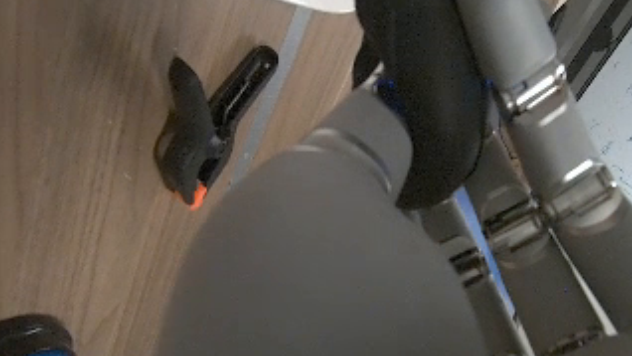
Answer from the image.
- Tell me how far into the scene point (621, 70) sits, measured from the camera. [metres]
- Maybe 1.639 m.
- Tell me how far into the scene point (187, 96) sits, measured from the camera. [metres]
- Maybe 0.265 m.
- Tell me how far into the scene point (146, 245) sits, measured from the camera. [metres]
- Maybe 0.363 m.
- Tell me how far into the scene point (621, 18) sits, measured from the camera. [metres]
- Maybe 1.630 m.
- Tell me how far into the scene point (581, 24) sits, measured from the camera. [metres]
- Maybe 1.728 m.
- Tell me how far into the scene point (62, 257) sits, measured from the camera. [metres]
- Maybe 0.310 m.
